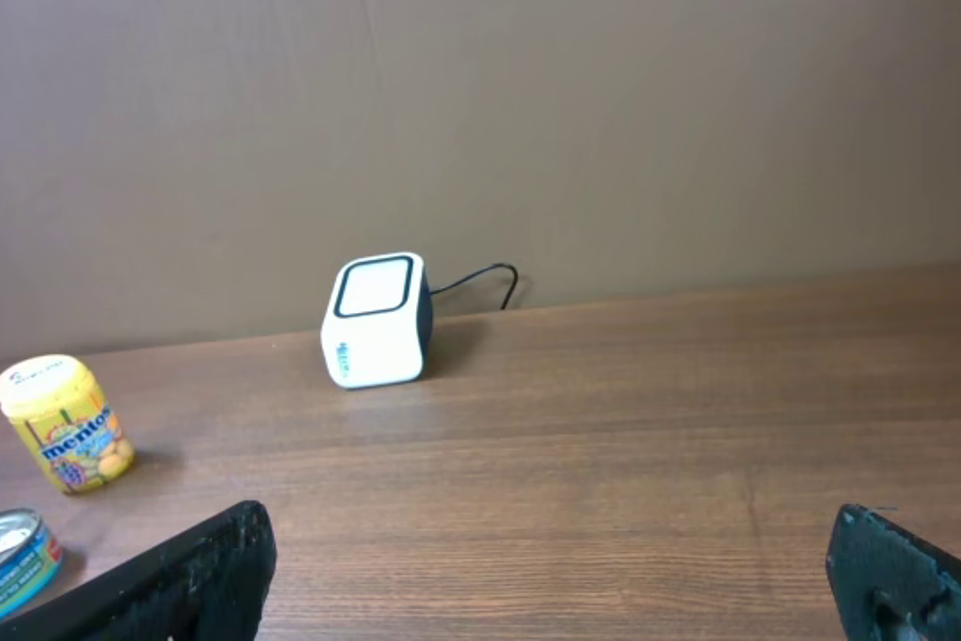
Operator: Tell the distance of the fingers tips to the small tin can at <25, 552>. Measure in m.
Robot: 0.426 m
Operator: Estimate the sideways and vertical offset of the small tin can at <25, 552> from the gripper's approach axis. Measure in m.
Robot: 0.324 m left, 0.206 m down
